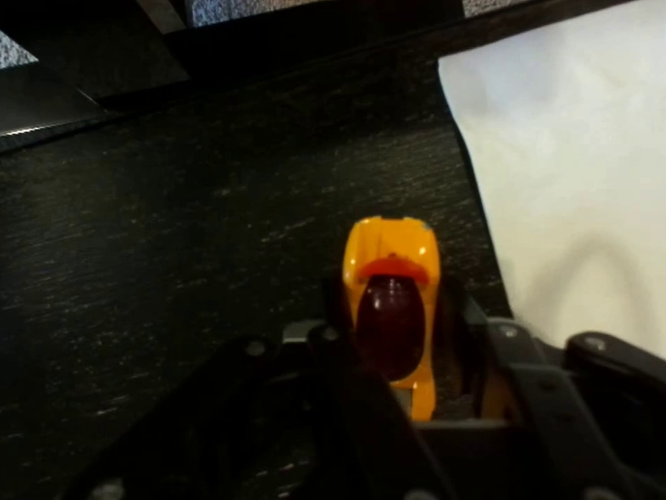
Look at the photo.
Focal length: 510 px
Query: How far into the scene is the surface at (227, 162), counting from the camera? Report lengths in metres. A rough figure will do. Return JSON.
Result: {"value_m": 0.19}
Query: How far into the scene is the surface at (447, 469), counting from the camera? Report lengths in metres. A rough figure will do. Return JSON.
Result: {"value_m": 0.09}
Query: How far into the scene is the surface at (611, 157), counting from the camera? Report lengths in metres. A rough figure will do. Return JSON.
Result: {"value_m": 0.18}
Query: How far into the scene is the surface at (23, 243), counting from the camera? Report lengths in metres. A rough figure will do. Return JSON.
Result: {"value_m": 0.19}
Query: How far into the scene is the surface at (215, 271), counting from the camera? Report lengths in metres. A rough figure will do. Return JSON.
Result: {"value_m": 0.19}
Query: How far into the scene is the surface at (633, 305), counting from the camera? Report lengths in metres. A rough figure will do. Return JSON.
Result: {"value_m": 0.18}
